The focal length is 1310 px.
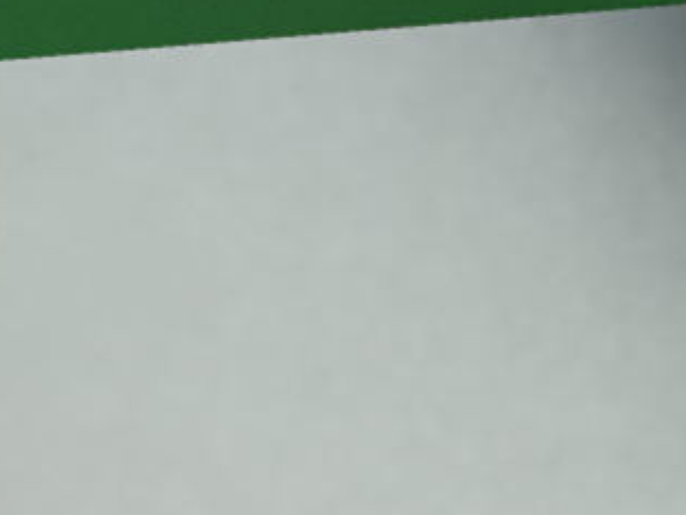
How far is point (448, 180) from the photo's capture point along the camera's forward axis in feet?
1.911

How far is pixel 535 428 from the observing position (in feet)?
1.583

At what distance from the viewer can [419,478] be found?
1.497ft

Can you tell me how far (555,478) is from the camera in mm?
466

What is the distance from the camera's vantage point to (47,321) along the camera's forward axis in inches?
18.98
